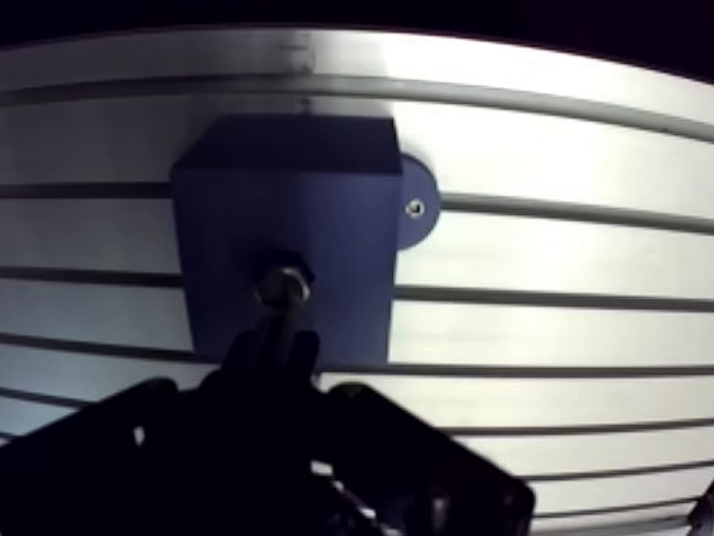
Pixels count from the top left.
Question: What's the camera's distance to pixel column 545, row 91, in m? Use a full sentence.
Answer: Seen from the camera, pixel column 545, row 91 lies at a depth of 0.215 m.

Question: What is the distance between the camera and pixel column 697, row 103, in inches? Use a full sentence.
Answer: Looking through the camera, pixel column 697, row 103 is about 8.3 in away.

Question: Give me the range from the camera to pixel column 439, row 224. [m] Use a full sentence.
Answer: In this image, the depth of pixel column 439, row 224 is roughly 0.249 m.

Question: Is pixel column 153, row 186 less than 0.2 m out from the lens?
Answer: no

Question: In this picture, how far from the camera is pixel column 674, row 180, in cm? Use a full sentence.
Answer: The z-distance from the camera to pixel column 674, row 180 is 23.2 cm.

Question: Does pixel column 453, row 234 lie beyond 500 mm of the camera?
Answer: no

